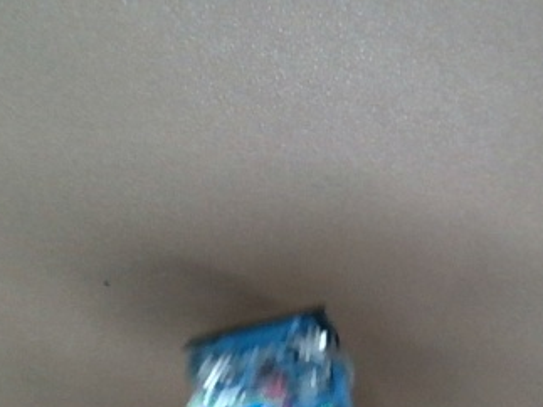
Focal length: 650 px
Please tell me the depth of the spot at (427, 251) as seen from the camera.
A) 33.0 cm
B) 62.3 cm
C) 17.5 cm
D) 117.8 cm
C

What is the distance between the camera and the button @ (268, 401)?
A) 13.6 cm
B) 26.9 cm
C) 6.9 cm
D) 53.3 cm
A

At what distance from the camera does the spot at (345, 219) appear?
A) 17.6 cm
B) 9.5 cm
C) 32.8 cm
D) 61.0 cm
A

